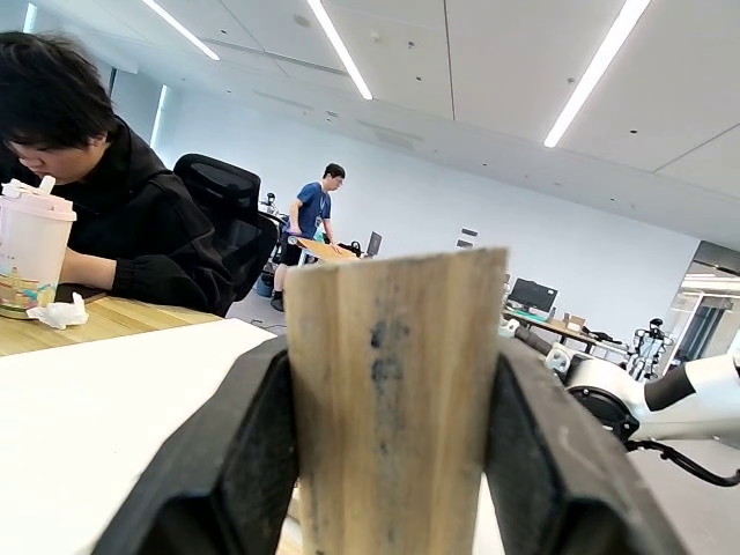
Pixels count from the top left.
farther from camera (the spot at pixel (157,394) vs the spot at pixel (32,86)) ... spot at pixel (32,86)
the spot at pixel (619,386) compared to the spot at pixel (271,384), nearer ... spot at pixel (271,384)
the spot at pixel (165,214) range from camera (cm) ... 79.4
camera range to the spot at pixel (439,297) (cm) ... 6.6
